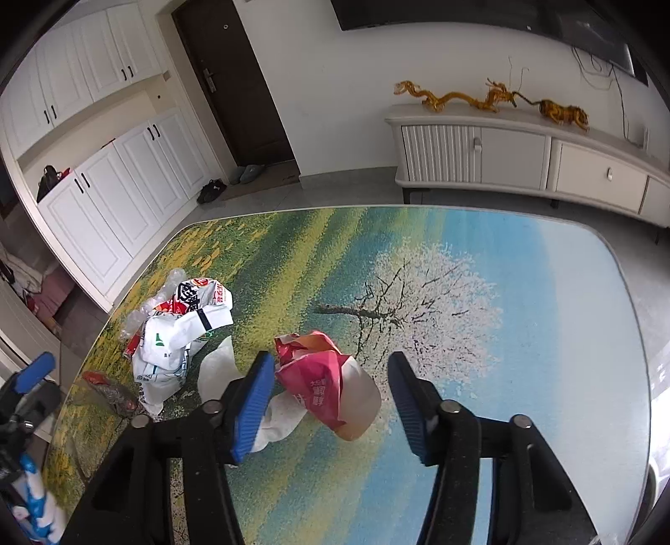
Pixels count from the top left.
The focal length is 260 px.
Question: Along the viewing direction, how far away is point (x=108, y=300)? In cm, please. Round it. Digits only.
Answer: 132

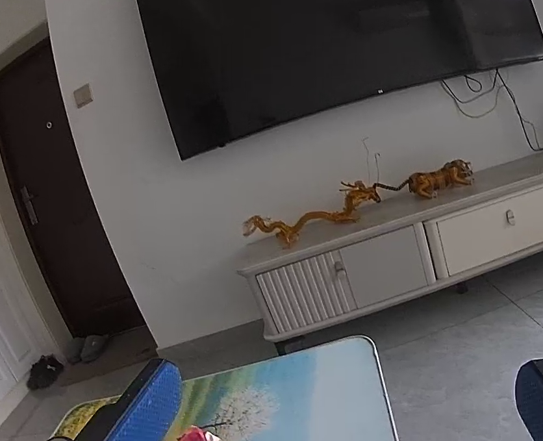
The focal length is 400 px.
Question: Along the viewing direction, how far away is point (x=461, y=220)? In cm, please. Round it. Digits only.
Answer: 124

